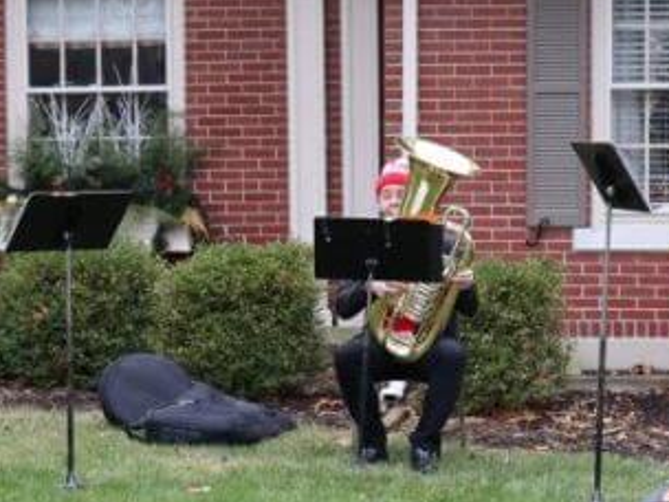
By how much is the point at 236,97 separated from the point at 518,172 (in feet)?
7.54

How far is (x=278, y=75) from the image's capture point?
1359 centimetres

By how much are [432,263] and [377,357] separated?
0.84 m

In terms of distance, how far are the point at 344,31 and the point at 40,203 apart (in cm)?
495

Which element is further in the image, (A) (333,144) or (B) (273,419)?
(A) (333,144)

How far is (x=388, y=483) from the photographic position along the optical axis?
9.04 meters

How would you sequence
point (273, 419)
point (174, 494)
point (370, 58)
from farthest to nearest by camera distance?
point (370, 58) → point (273, 419) → point (174, 494)

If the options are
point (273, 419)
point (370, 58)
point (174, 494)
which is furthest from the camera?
point (370, 58)

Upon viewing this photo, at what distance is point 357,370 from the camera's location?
967 centimetres

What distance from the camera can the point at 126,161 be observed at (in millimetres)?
13423

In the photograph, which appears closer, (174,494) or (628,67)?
(174,494)

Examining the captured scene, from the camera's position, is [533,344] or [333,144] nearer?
[533,344]

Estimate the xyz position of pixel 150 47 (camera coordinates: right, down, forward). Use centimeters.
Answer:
(-129, -142, 1377)

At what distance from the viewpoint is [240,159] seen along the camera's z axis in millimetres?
13642

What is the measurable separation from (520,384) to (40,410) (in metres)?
2.79

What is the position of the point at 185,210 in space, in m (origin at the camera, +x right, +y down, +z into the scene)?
(-1.02, -0.28, 13.45)

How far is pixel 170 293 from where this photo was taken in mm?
11687

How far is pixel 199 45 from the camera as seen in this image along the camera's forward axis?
13622 millimetres

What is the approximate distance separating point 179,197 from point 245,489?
4.79 meters

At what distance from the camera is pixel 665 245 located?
1238 cm

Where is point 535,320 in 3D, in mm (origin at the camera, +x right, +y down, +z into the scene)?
(1135, 391, 11114)

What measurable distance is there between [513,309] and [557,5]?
2.29 m

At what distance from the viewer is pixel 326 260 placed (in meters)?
9.00
